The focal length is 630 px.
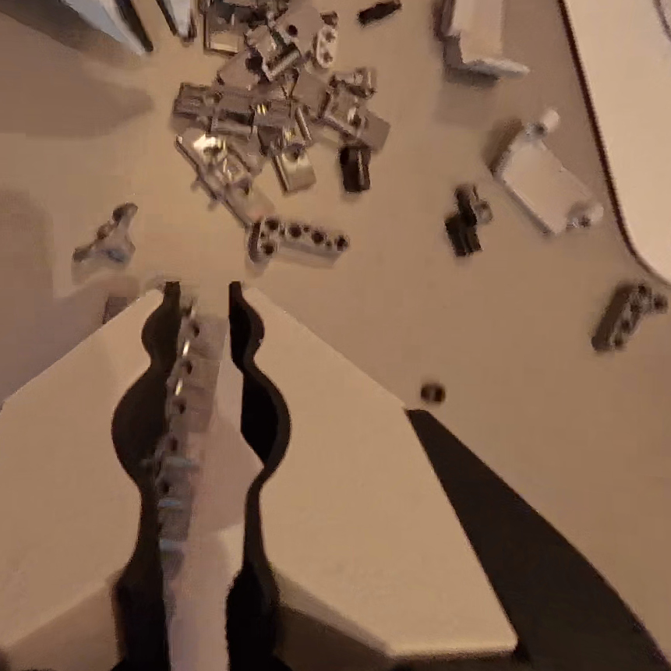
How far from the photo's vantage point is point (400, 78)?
0.243 m

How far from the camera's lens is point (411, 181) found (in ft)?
0.781

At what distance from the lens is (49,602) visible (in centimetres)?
6.1

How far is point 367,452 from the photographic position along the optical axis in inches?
3.53

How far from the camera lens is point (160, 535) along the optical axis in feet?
0.594

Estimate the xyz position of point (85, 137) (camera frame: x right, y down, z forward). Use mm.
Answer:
(-81, -64, 190)

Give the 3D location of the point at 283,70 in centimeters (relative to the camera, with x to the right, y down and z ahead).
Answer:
(-2.0, -8.9, 21.4)

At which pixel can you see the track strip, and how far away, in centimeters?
(189, 404), 19.0 centimeters

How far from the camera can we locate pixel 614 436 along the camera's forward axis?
10.13 inches

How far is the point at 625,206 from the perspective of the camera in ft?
0.890

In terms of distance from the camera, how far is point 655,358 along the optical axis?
27.1 centimetres
